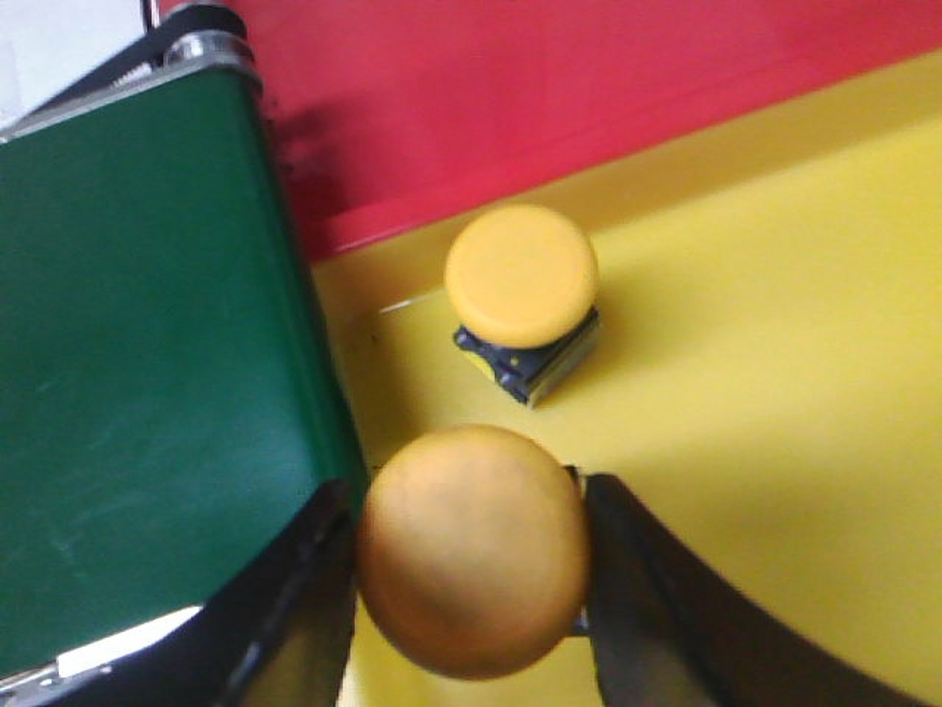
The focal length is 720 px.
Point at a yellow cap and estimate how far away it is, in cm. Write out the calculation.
Location: (521, 271)
Edge pixels: (445, 276), (596, 276)
Size in the image = 596 - 445 = 151 px
Actual size ≈ 3.8 cm
Distance from the camera = focal length × actual size / size in the image = 720 × 3.8 / 151 = 18.1 cm
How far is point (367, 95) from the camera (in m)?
0.292
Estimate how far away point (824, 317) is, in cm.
24.2
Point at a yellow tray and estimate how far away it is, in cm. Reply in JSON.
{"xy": [760, 386], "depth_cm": 23.8}
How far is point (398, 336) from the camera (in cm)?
25.5
